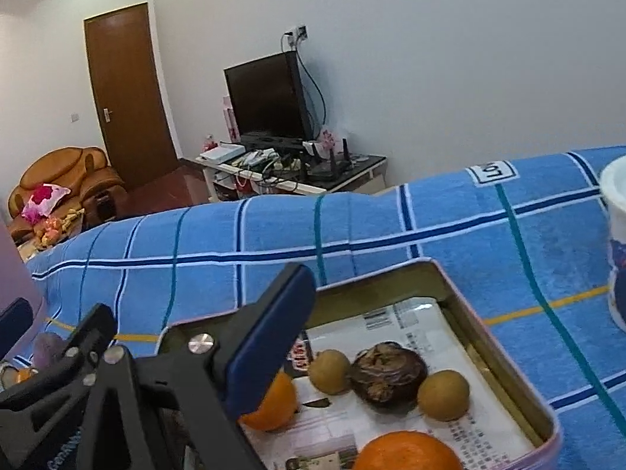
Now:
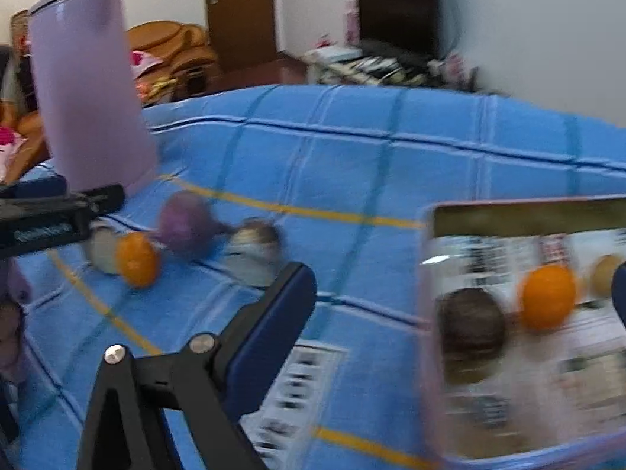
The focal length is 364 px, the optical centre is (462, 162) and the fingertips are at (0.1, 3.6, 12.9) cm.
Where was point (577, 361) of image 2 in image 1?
[297, 461]
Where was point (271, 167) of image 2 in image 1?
[104, 302]
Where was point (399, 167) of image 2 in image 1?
[182, 286]
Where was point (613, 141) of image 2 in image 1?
[362, 214]
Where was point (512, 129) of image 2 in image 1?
[266, 228]
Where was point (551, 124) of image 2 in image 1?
[300, 214]
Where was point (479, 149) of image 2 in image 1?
[238, 256]
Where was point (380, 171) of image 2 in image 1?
[172, 293]
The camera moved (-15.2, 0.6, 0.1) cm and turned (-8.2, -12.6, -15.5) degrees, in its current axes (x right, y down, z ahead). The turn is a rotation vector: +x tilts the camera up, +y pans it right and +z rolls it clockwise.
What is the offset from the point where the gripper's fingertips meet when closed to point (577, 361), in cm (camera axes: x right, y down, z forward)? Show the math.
Same point in image 1: (297, 461)
Lens distortion: too large to triangulate
Estimated depth ≈ 16.6 cm
Right of the camera ≈ 6.1 cm
Down from the camera ≈ 10.6 cm
From the fingertips = (right, down, depth) - fingertips = (6.1, 10.6, 16.6) - (0.1, 3.6, 12.9) = (6.0, 7.0, 3.7) cm
Between the fingers? no
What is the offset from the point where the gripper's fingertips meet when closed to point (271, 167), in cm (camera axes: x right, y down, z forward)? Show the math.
Same point in image 1: (104, 302)
Lens distortion: too large to triangulate
Estimated depth ≈ 29.1 cm
Right of the camera ≈ -16.9 cm
Down from the camera ≈ 0.4 cm
From the fingertips = (right, down, depth) - fingertips = (-16.9, 0.4, 29.1) - (0.1, 3.6, 12.9) = (-17.0, -3.2, 16.2) cm
Between the fingers? no
